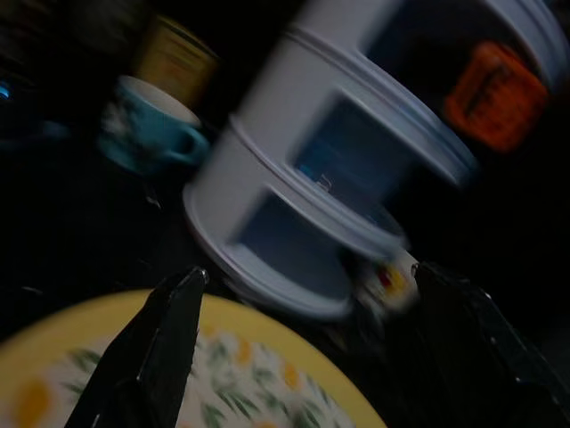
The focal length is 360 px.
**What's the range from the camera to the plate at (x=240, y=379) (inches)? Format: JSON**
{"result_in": 8.1}

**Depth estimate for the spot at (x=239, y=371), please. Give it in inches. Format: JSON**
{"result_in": 8.2}

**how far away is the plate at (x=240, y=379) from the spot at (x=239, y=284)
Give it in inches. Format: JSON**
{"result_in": 5.5}

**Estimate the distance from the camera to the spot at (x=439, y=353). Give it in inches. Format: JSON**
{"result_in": 3.5}

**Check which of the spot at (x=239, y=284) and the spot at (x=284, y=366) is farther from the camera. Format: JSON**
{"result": "spot at (x=239, y=284)"}

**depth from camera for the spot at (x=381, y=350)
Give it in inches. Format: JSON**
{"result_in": 17.1}

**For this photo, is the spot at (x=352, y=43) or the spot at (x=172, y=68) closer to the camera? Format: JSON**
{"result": "spot at (x=352, y=43)"}

